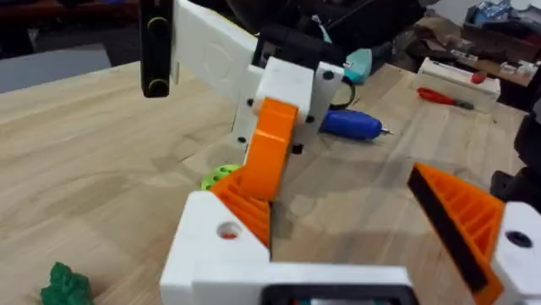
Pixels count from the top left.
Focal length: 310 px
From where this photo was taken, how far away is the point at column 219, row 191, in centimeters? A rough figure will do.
11 cm

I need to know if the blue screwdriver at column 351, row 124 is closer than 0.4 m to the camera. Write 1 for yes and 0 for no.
0

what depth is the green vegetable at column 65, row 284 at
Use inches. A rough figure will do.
10 in

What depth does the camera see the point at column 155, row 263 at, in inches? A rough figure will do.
12 in

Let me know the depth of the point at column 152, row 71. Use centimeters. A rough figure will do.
25 cm

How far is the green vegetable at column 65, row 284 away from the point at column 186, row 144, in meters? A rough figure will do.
0.24 m

